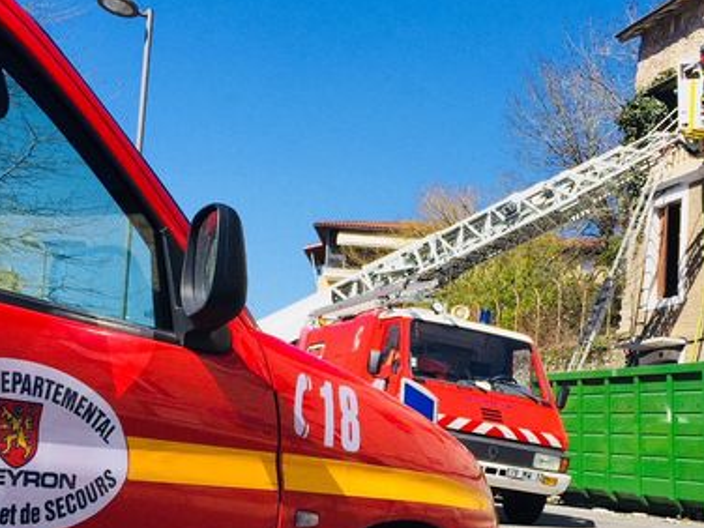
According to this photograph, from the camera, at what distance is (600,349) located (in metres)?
23.4

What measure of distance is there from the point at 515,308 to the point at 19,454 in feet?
85.6

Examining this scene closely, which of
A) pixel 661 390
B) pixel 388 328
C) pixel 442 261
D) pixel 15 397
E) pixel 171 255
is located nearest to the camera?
pixel 15 397

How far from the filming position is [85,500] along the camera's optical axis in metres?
2.32

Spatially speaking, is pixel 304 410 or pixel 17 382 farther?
pixel 304 410

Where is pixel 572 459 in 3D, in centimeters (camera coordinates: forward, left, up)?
(1558, -339, -302)

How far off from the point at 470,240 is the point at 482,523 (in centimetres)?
1767

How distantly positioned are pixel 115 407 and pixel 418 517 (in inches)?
45.6

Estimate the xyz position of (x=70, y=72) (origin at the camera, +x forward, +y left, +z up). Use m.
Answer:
(2.53, 0.69, 0.47)

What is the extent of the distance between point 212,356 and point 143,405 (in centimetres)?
26

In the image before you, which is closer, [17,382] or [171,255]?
[17,382]

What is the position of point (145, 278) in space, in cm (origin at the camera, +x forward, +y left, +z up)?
(264, 53, -4)

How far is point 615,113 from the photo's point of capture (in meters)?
30.9

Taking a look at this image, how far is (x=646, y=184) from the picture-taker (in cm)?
2277

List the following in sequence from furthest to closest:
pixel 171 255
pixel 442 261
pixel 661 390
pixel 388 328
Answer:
pixel 442 261 > pixel 661 390 > pixel 388 328 > pixel 171 255

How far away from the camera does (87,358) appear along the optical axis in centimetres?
237

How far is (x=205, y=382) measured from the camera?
102 inches

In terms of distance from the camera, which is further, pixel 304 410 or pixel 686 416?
pixel 686 416

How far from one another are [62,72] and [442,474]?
1.76m

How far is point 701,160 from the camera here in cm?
2052

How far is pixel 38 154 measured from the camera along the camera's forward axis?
8.20 ft

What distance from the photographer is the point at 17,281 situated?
2.41 meters

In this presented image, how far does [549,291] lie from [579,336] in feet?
7.43
